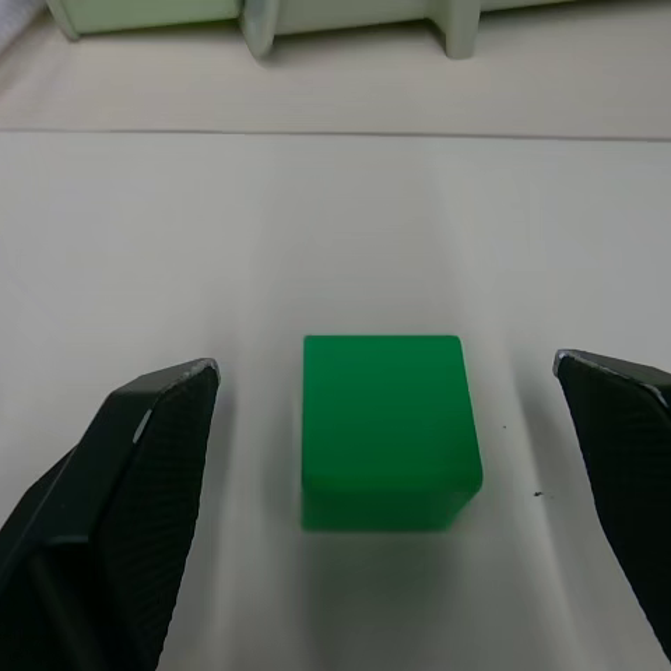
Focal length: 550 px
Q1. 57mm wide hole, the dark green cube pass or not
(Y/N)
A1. Y

